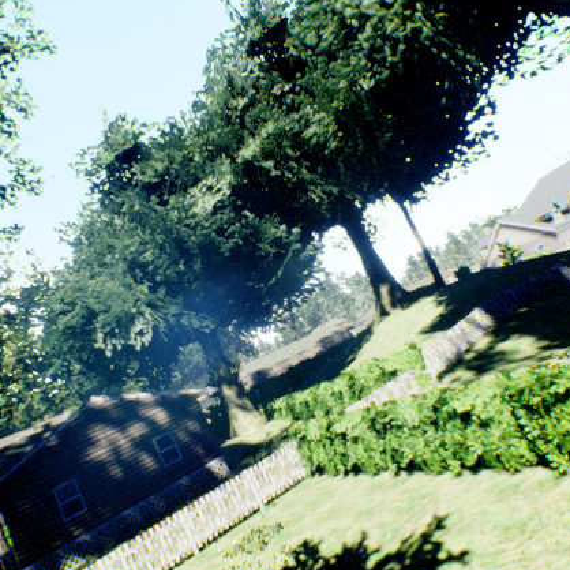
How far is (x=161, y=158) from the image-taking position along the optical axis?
97.9 feet

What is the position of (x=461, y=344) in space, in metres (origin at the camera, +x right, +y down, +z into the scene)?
(8.57, 2.96, 21.82)

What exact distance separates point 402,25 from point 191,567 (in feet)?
59.7

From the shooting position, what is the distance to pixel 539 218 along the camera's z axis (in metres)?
57.4

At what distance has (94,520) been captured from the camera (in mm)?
19680

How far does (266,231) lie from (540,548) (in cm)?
2427

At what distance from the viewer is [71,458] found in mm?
20173

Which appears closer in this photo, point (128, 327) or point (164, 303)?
point (128, 327)

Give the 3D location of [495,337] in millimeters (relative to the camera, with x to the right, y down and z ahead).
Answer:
(10492, 2688, 22469)

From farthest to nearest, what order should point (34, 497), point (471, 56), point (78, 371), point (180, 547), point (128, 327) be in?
point (78, 371) → point (128, 327) → point (34, 497) → point (471, 56) → point (180, 547)

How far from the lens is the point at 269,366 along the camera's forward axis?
213 ft

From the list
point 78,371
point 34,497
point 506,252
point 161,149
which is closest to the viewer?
point 34,497

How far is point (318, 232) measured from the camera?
3825cm

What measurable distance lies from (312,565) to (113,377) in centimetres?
2878

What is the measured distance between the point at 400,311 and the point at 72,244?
1119 inches

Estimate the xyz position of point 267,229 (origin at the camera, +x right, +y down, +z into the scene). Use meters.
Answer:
(-1.18, -3.45, 27.84)

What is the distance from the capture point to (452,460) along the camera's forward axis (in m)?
10.1

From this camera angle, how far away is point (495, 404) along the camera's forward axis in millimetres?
9820

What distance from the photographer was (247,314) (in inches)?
1230

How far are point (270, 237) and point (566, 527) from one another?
23.2m

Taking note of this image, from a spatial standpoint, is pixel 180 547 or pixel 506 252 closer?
pixel 180 547

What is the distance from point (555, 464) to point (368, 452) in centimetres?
534

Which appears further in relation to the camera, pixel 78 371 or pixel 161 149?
pixel 78 371
